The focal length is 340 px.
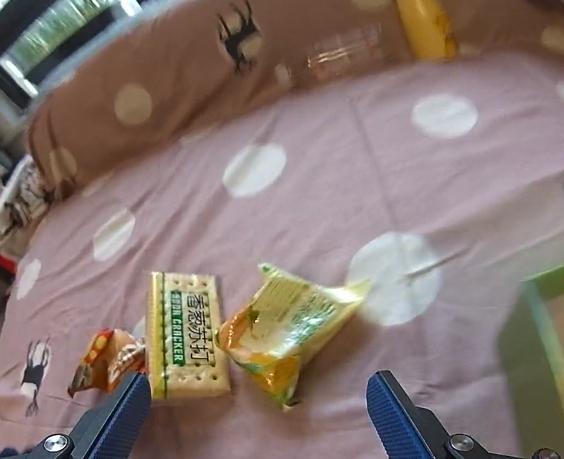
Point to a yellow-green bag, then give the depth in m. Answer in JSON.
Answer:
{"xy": [290, 326], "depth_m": 0.197}

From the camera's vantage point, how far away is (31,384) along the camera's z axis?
0.280 metres

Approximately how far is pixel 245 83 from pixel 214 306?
1.149 ft

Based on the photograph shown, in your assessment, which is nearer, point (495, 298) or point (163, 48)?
point (495, 298)

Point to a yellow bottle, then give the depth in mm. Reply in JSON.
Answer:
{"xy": [423, 22], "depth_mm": 352}

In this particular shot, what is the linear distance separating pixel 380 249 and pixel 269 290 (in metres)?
0.088

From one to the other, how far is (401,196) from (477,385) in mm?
153

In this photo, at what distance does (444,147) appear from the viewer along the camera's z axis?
272 millimetres

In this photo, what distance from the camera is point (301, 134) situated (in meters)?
0.353

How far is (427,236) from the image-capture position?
22.7 centimetres

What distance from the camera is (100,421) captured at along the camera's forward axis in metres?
0.072

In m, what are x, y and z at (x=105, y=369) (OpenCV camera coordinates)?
(-0.132, 0.101, 0.209)

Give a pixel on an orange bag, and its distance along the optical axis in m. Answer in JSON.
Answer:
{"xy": [108, 359], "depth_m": 0.211}

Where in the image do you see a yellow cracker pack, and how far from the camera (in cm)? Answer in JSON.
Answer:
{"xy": [187, 335], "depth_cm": 22.1}

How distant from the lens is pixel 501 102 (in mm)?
281

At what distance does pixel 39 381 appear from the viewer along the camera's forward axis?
278 millimetres

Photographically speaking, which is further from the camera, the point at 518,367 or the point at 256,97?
the point at 256,97

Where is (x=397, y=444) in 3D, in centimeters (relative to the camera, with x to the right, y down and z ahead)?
(3.5, 6.0, 7.8)

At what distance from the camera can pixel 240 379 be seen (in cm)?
21.2

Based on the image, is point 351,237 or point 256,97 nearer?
point 351,237

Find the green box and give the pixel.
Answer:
(540, 348)

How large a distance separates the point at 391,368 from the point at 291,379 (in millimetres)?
61
